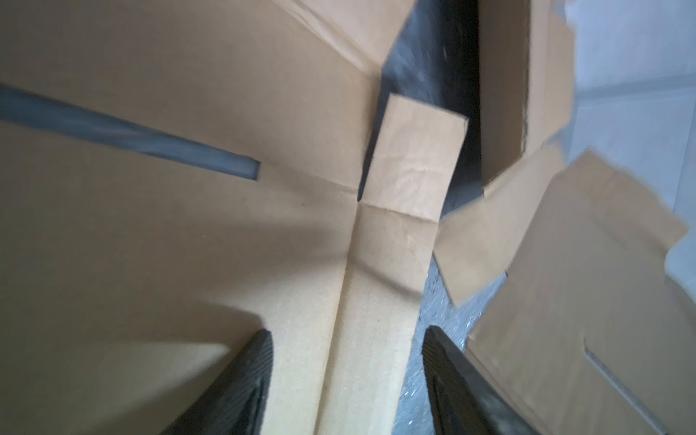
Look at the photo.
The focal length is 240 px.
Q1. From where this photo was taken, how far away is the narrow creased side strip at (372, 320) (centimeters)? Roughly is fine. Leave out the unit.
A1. 12

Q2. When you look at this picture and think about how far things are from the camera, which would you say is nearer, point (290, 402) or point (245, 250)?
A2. point (245, 250)

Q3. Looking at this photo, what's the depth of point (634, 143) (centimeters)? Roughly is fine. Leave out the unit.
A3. 55

